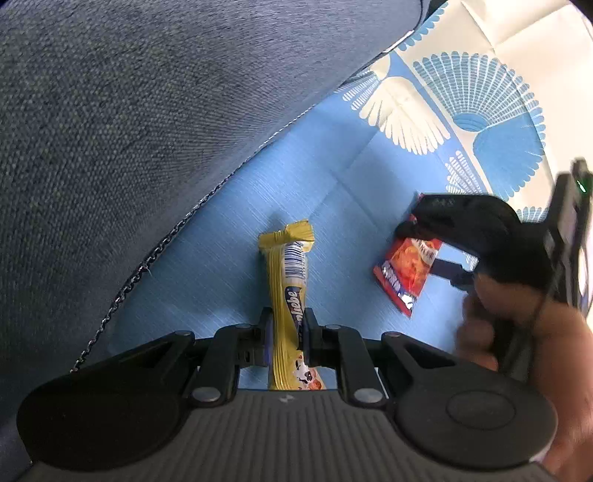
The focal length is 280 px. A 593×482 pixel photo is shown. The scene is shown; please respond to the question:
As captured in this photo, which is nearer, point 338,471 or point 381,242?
point 338,471

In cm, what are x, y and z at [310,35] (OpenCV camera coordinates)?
(0.7, -7.4, 7.5)

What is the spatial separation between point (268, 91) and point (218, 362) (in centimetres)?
8.7

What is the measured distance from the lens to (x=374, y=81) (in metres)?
0.319

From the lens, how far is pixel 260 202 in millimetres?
201

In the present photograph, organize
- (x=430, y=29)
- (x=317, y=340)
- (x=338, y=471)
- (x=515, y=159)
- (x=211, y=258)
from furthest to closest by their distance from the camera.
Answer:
(x=515, y=159) > (x=430, y=29) > (x=211, y=258) > (x=317, y=340) > (x=338, y=471)

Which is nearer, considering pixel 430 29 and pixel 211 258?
pixel 211 258

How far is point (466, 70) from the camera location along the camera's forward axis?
27.2cm

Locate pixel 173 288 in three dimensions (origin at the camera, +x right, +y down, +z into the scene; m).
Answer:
(-0.072, 0.025, 0.158)

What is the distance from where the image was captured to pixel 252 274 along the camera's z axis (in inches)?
7.30

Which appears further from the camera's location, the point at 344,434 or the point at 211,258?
the point at 211,258

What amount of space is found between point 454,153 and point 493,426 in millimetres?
437

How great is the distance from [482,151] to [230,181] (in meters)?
0.399

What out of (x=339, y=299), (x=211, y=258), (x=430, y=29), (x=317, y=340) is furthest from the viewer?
(x=430, y=29)

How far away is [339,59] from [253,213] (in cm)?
11.9

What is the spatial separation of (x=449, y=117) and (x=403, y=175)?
6.30 inches

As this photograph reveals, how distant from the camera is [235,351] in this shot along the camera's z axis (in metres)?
0.083

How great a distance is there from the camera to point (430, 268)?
26.1cm

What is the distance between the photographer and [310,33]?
0.074m

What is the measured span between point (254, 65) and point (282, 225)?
14.6 centimetres

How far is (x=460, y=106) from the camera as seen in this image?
1.038ft

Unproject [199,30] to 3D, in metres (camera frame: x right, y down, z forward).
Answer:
(-0.018, -0.043, 0.039)

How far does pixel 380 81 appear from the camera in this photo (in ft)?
1.070
